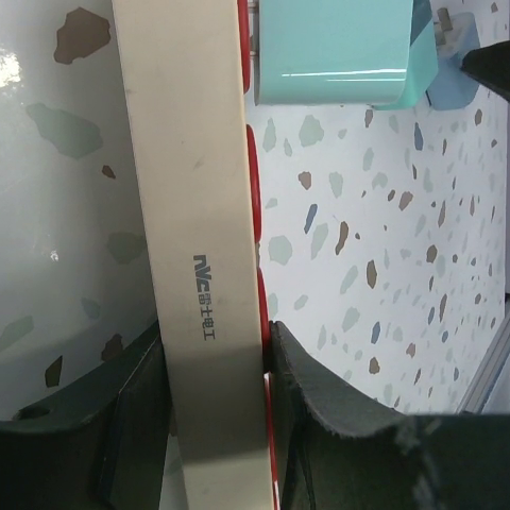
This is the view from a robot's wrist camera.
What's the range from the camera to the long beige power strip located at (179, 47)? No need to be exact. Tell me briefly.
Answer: Maybe 4 inches.
